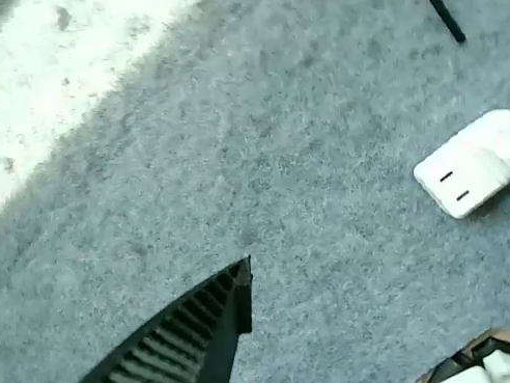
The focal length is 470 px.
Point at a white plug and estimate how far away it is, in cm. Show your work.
Position in the image: (496, 147)
Edge pixels: (464, 127), (499, 190)
Size in pixels = √((499 - 464)² + (190 - 127)²) = 72 px
Real size ≈ 3.2 cm
Depth = focal length · real size / size in pixels = 470 · 3.2 / 72 = 20.9 cm
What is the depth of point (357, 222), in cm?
24.6
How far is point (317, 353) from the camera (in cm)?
26.9
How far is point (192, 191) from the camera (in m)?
0.254
